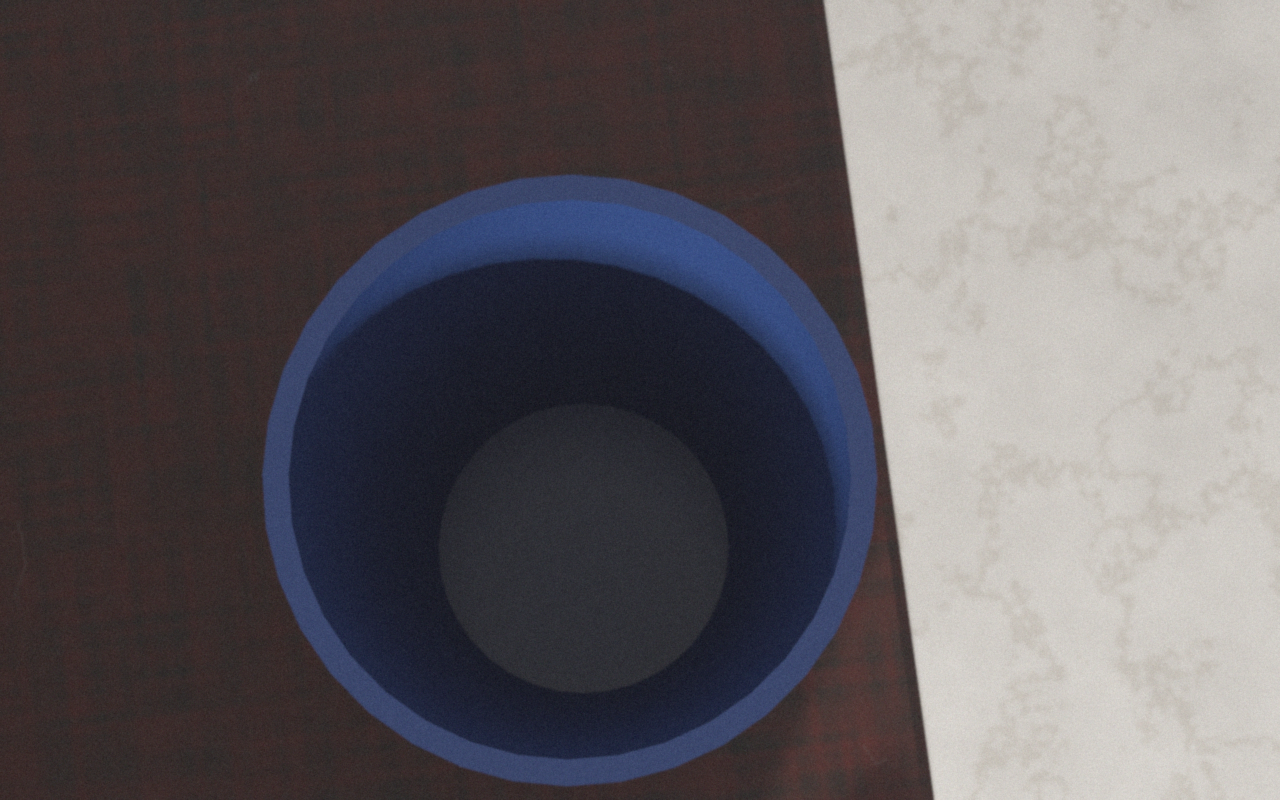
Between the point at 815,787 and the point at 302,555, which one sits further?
the point at 815,787

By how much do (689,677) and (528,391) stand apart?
55mm

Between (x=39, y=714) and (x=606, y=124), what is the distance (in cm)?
12.5

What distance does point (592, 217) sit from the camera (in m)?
0.341

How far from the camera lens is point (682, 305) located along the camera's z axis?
36.7 cm

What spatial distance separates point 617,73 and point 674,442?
0.194ft

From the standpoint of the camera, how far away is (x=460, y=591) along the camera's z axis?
16.97 inches

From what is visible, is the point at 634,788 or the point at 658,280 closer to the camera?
the point at 658,280

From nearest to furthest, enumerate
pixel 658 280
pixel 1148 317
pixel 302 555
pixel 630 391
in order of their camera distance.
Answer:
pixel 302 555
pixel 658 280
pixel 630 391
pixel 1148 317

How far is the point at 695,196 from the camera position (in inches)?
17.46

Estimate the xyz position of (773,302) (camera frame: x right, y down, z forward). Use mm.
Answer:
(16, -12, 338)

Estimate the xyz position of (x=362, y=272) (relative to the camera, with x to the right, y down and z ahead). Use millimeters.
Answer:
(-32, -15, 334)

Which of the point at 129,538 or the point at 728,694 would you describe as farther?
the point at 129,538

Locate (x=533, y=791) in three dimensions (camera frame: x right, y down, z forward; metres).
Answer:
(-0.016, 0.059, 0.431)

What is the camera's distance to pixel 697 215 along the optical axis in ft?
1.098

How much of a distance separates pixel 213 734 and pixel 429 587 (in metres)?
0.044

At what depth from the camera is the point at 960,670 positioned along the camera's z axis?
1.357 metres

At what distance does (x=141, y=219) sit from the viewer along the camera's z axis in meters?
0.443

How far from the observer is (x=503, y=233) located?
0.344 metres

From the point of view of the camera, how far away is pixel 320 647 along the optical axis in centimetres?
32.8

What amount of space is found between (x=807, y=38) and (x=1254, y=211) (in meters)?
0.980

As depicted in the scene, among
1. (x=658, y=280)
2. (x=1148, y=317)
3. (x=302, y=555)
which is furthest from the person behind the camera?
(x=1148, y=317)
